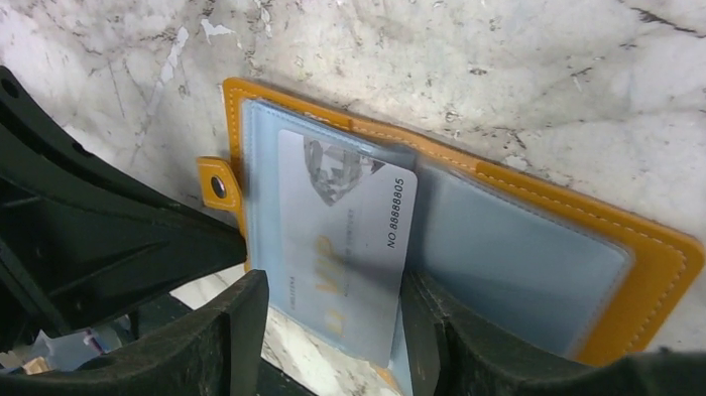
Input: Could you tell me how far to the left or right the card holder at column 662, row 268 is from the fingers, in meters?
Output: Something like 0.082 m right.
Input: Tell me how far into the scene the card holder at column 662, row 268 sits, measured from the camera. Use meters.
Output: Depth: 0.106 m.
